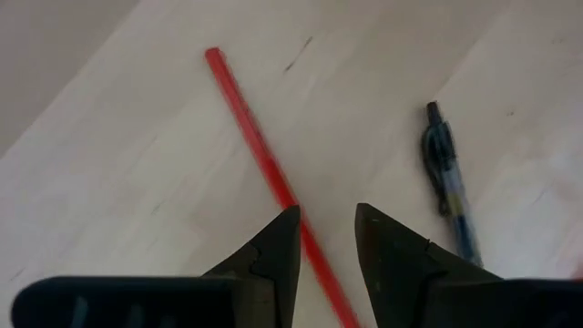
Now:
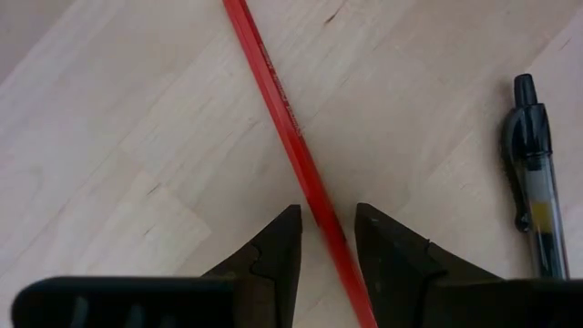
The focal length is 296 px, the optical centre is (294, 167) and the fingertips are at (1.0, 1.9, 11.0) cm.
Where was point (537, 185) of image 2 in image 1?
[451, 181]
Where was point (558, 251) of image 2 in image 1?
[470, 230]
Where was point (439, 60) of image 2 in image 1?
[371, 95]
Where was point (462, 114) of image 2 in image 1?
[393, 132]
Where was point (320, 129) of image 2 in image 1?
[286, 152]
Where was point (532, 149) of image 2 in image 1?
[443, 155]
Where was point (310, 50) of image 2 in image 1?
[275, 92]
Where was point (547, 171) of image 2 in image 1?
[455, 171]
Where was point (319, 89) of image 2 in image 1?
[283, 121]
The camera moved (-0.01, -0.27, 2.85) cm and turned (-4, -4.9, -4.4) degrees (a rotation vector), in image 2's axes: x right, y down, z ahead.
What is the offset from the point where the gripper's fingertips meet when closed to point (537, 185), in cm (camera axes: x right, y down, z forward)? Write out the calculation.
Match in image 1: (451, 181)
Lens distortion: small
With the camera's turn undone = (451, 181) rotated by (4, 4.9, 4.4) degrees = (484, 174)
Shift in x = 484 - 537 = -53 px
Pixels from centre = 484 - 294 = 190 px
Depth = (focal length * move right - pixels from centre * move ahead) / shift = (296 * (-0.01) - 190 * 2.85) / (-53) = (-2.96 - 541.5) / (-53) = -544.46 / (-53) = 10.3 cm
Right of the camera = (x - centre x) * depth / focal length = (537 - 294) * 10.3 / 296 = 8.5 cm
Down from the camera = (y - centre y) * depth / focal length = (185 - 167) * 10.3 / 296 = 0.6 cm
From the fingertips = (right, down, depth) - fingertips = (8.5, 0.6, 10.3) - (1.0, 1.9, 11.0) = (7.5, -1.3, -0.7) cm
Between the fingers? no
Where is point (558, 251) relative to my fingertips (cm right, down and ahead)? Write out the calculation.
Match in image 1: (470, 230)
Lens distortion: small
With the camera's turn undone = (470, 230) rotated by (4, 4.9, 4.4) degrees = (498, 226)
Shift in x = 498 - 558 = -60 px
Pixels from centre = 498 - 294 = 204 px
Depth = (focal length * move right - pixels from centre * move ahead) / shift = (296 * (-0.01) - 204 * 2.85) / (-60) = (-2.96 - 581.4) / (-60) = -584.36 / (-60) = 9.7 cm
Right of the camera = (x - centre x) * depth / focal length = (558 - 294) * 9.7 / 296 = 8.7 cm
Down from the camera = (y - centre y) * depth / focal length = (251 - 167) * 9.7 / 296 = 2.8 cm
From the fingertips = (right, down, depth) - fingertips = (8.7, 2.8, 9.7) - (1.0, 1.9, 11.0) = (7.7, 0.9, -1.3) cm
Between the fingers? no
